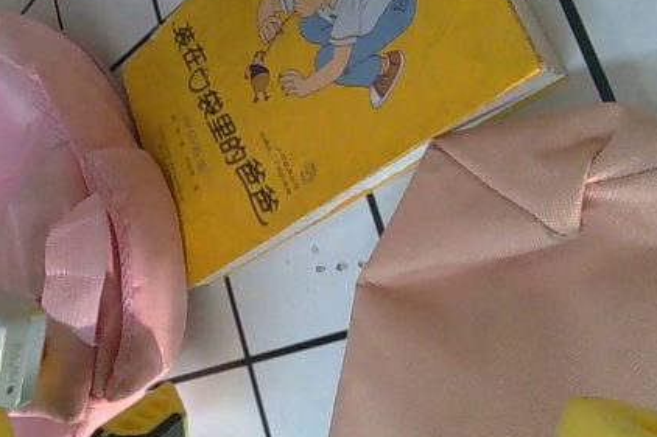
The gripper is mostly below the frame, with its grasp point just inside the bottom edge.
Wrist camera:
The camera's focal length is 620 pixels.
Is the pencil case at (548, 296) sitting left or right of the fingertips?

Right.

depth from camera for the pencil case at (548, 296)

17.9 centimetres.

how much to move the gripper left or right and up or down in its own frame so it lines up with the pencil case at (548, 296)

Right 8.0 centimetres / down 3.1 centimetres.

